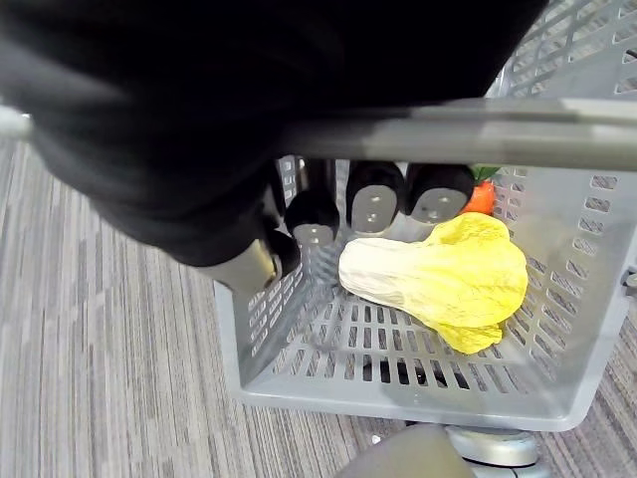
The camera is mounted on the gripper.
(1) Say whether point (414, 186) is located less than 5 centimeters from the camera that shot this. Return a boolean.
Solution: False
